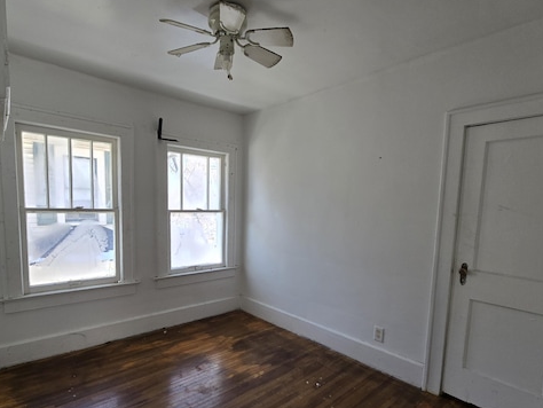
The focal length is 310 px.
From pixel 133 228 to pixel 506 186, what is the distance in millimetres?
3014

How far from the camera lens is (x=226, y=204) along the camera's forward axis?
378 cm

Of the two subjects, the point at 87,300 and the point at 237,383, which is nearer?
the point at 237,383

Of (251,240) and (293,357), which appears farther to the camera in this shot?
(251,240)

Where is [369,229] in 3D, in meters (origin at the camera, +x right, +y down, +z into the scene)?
(0.83, 0.24, 2.75)

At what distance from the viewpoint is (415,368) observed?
2405mm

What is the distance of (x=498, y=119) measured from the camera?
2.16 m

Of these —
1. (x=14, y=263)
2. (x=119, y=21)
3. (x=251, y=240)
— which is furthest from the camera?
(x=251, y=240)

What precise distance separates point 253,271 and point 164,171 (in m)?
1.60

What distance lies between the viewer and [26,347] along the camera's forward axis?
233cm

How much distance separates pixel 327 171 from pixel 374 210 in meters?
0.60

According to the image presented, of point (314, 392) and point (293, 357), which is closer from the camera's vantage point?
point (314, 392)

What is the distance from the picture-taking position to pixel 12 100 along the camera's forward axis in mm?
2277

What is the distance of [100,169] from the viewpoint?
2.83 meters

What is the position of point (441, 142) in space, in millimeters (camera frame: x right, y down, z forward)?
(1199, -422, 2381)

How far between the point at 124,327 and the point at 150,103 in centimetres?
226

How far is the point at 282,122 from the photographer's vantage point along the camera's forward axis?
11.3 feet

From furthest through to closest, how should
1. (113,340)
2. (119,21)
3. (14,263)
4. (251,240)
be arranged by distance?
(251,240)
(113,340)
(14,263)
(119,21)

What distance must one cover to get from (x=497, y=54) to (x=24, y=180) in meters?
3.53

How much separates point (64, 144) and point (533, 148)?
343cm

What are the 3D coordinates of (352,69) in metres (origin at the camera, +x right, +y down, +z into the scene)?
(0.63, -1.07, 2.67)

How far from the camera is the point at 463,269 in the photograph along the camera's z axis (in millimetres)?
2253

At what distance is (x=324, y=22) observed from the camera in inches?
79.4
